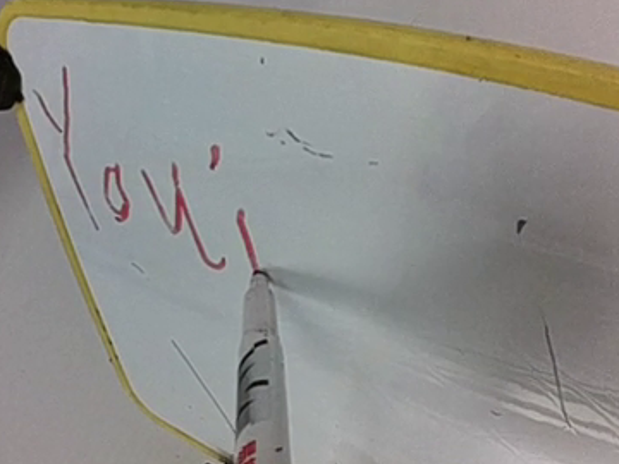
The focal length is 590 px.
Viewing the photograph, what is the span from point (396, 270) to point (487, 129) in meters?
0.04

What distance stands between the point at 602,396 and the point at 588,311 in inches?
1.02

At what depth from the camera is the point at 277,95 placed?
0.405ft

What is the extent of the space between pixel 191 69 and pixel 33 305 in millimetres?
295

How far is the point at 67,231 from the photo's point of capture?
0.21 meters

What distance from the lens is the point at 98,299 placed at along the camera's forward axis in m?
0.23

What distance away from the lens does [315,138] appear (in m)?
0.12

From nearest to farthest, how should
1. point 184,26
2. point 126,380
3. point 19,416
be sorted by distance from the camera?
point 184,26, point 126,380, point 19,416

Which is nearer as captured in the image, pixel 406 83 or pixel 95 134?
pixel 406 83

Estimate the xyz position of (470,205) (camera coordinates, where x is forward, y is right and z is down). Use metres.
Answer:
(0.114, 0.032, -0.005)

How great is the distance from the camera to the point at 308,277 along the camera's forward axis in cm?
15.3

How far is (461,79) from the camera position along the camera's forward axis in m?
0.10

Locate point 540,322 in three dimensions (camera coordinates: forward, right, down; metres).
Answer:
(0.121, 0.050, 0.020)

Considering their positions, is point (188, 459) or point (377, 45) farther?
point (188, 459)

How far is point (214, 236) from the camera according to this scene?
164 mm

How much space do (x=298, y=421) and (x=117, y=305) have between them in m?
0.09

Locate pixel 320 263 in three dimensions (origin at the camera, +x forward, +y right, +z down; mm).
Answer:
(147, 3, 8)

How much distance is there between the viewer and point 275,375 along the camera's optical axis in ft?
0.39

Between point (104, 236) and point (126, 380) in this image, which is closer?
point (104, 236)

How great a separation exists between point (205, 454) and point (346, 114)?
0.23 m

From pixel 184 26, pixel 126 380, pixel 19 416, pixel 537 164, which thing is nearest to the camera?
pixel 537 164

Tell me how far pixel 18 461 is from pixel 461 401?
0.944 feet

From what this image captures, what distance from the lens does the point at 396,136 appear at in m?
0.11
